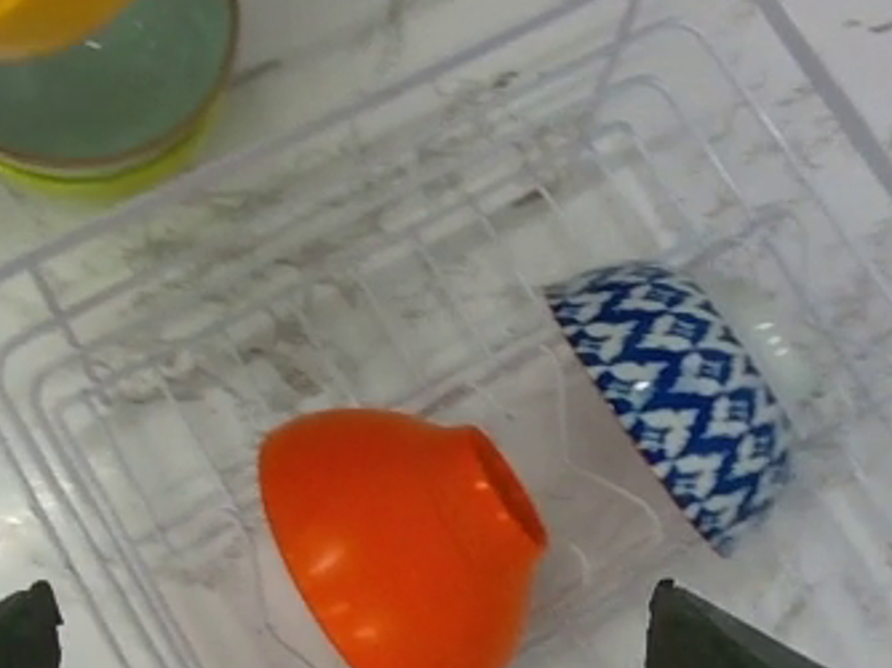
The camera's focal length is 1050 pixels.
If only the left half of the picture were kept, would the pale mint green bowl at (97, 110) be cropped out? No.
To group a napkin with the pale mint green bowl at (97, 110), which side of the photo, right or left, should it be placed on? Left.
